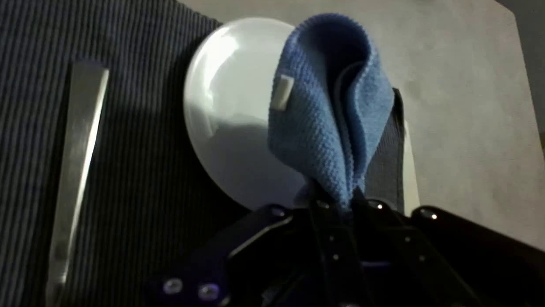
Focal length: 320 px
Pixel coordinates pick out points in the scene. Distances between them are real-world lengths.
### Now find how far point column 341, row 106 is from point column 120, row 219.
Best guess: 4.7 inches.

### So how far away from us is point column 239, row 228 in this picture?
It's roughly 4.3 inches from the lens.

### Of the two, point column 160, row 65 and point column 341, row 106, which is closest to the camera?
Point column 341, row 106 is in front.

